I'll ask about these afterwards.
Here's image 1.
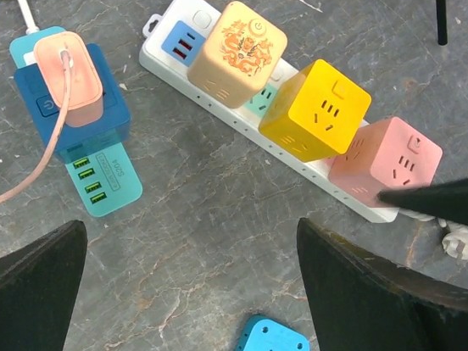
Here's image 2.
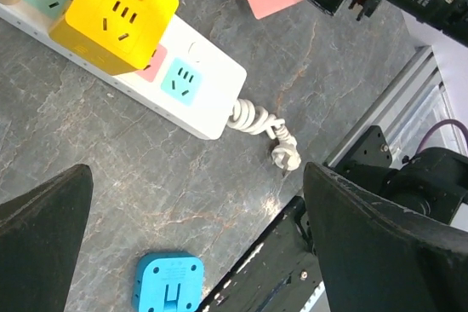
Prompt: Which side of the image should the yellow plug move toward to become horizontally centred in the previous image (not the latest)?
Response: Left.

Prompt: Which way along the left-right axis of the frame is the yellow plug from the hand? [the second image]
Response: Left.

